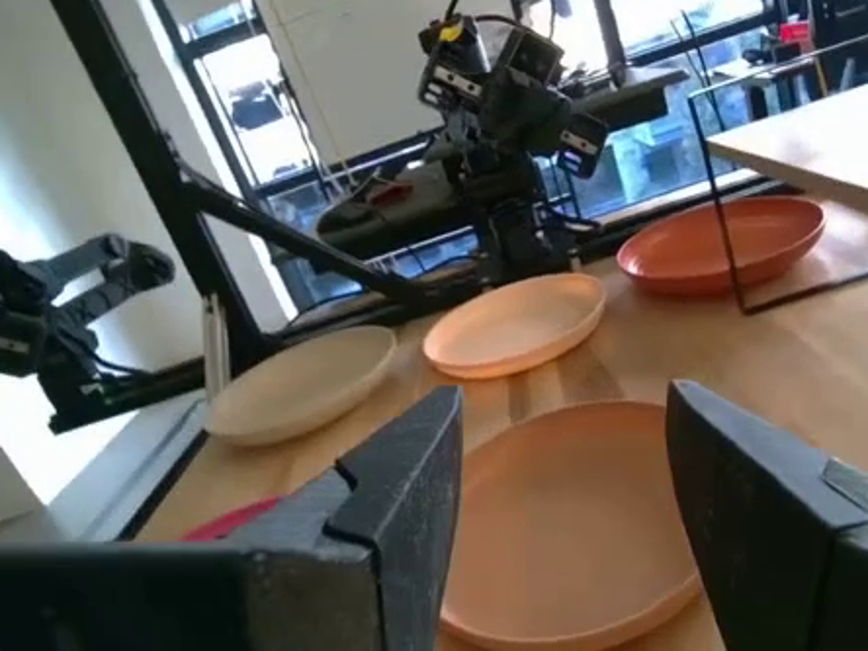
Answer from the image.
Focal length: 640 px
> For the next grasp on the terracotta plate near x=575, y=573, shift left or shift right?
Right.
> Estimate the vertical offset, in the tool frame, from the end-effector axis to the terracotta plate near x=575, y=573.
0.189 m down.
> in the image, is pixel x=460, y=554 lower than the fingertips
Yes.
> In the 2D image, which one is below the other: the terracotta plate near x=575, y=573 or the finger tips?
The terracotta plate near x=575, y=573.
